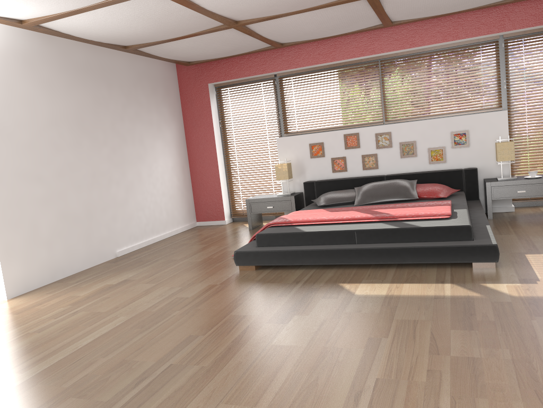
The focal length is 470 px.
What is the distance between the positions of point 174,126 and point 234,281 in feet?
11.8

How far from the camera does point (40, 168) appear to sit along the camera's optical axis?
182 inches

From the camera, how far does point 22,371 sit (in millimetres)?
2644

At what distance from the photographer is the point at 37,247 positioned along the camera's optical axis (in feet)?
14.9

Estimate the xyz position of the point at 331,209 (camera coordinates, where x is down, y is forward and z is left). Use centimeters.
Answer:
(5, 513, -65)

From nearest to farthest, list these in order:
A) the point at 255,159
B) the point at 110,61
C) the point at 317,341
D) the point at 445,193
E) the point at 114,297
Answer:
the point at 317,341 < the point at 114,297 < the point at 445,193 < the point at 110,61 < the point at 255,159

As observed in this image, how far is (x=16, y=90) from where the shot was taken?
4417 millimetres

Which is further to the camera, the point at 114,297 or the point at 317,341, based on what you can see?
the point at 114,297

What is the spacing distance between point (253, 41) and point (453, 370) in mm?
4556

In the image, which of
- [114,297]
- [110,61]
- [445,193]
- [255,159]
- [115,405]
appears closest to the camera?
[115,405]

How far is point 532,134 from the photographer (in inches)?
224

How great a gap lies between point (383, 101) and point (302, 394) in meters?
4.92

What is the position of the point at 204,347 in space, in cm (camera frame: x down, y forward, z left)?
(82, 269, 38)

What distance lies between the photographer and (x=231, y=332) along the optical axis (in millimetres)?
2866

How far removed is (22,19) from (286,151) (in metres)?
3.53

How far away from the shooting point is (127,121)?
5901mm

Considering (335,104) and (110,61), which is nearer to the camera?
(110,61)

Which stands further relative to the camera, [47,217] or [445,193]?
[445,193]

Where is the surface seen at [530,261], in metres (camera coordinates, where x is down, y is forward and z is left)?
(0.44, 3.61, -1.99)

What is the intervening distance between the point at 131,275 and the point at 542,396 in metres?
3.67

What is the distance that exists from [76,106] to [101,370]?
3.44 m

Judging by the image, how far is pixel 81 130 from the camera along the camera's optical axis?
204 inches

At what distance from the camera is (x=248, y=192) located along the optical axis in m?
7.12
